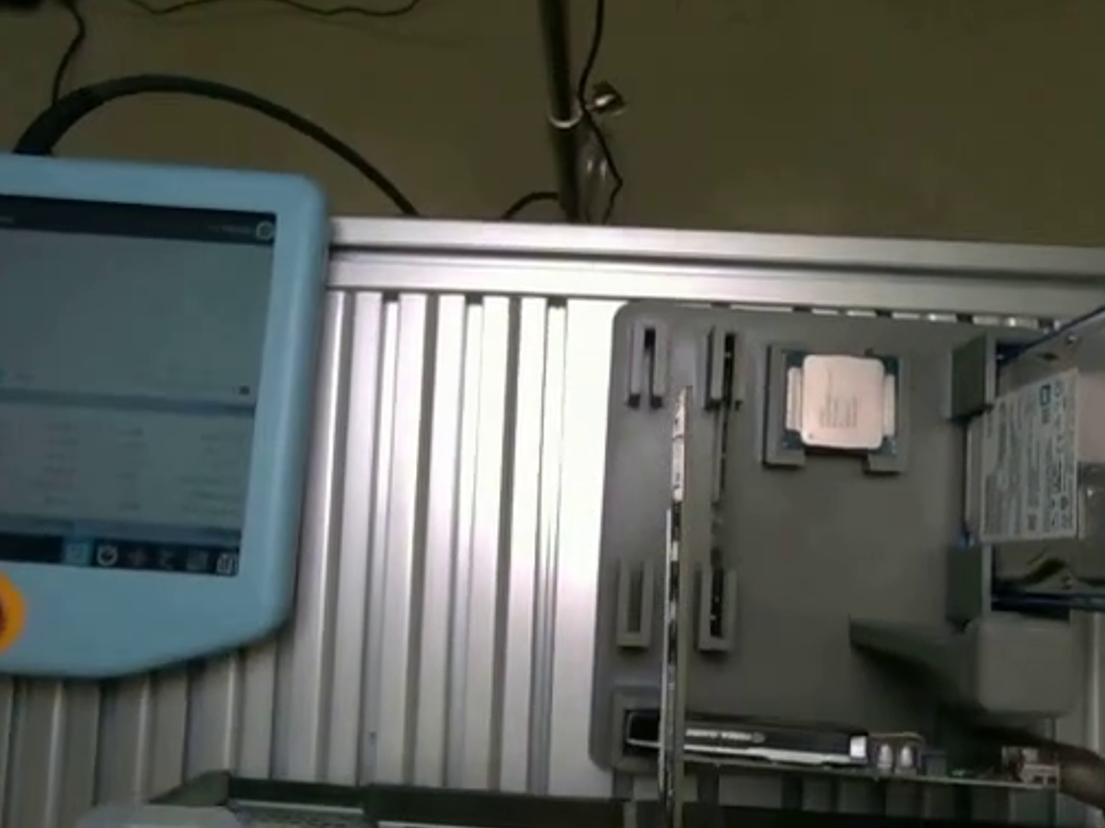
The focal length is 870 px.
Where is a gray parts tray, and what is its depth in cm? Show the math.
Location: (827, 535)
Endpoints: (603, 534), (945, 554)
Size in pixels = √((945 - 603)² + (554 - 534)²) = 343 px
Physical size ≈ 15.8 cm
Depth = focal length · physical size / size in pixels = 870 · 15.8 / 343 = 40.1 cm
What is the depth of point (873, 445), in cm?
39.0
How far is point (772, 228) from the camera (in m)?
1.30
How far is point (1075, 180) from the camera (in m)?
1.32
